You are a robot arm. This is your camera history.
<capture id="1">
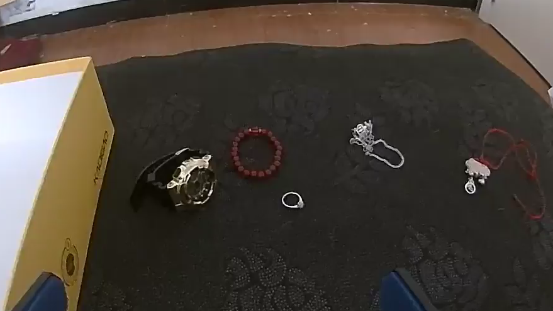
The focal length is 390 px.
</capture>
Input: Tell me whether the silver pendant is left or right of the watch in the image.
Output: Right.
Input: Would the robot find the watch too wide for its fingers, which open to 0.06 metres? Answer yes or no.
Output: Yes.
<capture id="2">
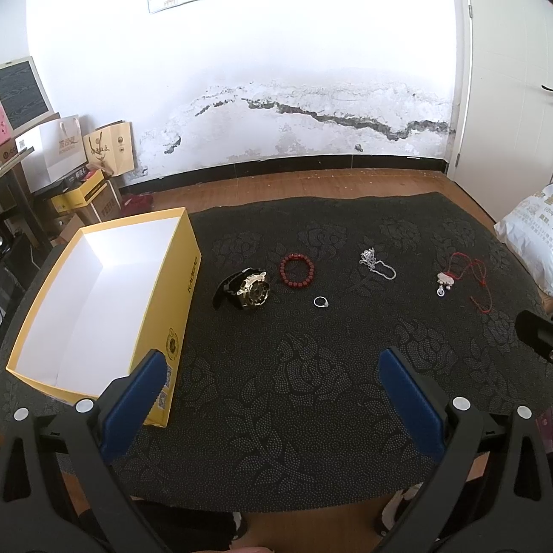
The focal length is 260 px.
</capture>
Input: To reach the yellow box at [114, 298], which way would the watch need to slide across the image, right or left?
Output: Left.
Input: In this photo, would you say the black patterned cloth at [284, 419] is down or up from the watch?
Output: Down.
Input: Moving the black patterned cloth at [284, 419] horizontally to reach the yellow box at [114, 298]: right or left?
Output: Left.
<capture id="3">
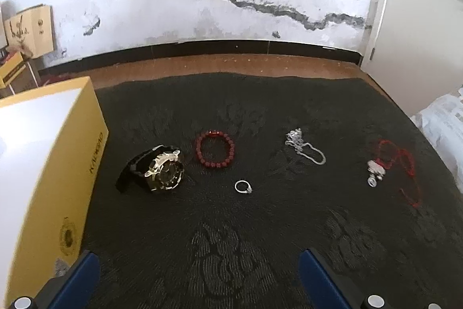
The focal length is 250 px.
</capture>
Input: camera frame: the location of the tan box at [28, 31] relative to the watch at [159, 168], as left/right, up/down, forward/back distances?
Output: 0.998 metres to the left, 0.908 metres up, 0.753 metres forward.
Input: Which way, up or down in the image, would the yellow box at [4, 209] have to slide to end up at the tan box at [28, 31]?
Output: Up.
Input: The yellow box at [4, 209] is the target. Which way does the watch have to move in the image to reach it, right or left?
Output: Left.
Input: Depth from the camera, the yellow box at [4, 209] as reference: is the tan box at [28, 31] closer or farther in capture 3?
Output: Farther.
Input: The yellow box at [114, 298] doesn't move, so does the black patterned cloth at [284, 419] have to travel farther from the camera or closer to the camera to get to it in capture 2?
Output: Farther.
